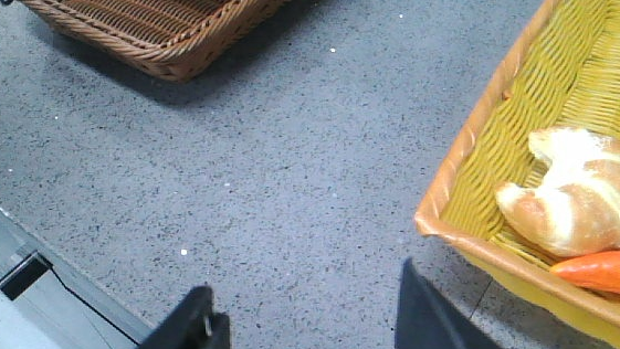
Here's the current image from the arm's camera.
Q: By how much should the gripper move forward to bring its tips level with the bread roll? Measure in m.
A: 0.198 m
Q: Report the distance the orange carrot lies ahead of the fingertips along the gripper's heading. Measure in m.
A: 0.170 m
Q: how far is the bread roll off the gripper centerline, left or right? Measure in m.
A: 0.158 m to the right
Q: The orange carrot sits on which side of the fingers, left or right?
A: Right
